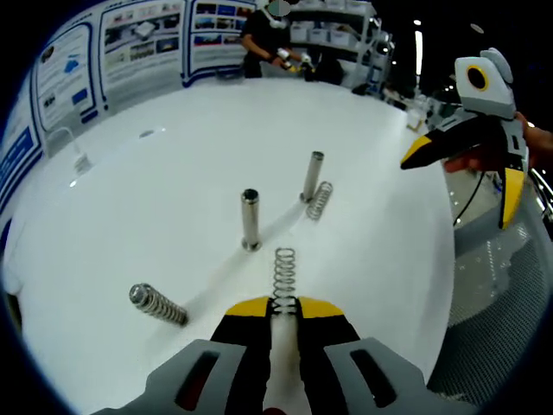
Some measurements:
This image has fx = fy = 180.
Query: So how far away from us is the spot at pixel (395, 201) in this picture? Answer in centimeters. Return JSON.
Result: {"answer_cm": 22.1}
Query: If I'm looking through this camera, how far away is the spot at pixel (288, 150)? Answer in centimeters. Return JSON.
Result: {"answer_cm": 27.6}
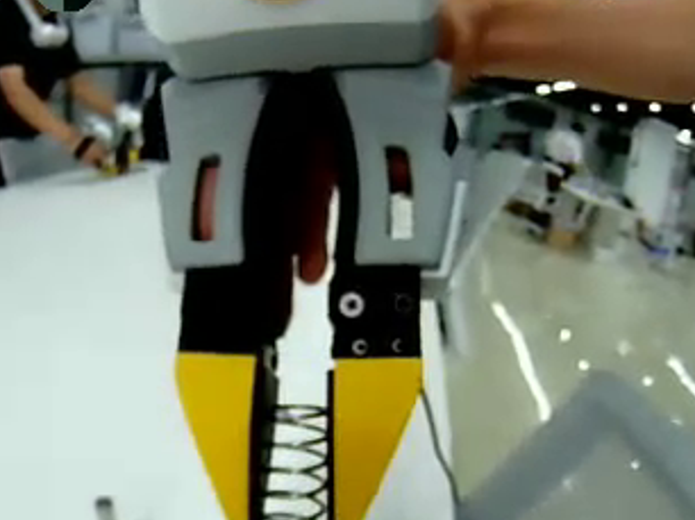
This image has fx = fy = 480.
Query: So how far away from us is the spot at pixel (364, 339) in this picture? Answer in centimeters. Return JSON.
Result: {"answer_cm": 10.8}
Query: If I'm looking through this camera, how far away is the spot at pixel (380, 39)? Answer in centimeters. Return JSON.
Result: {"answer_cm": 11.7}
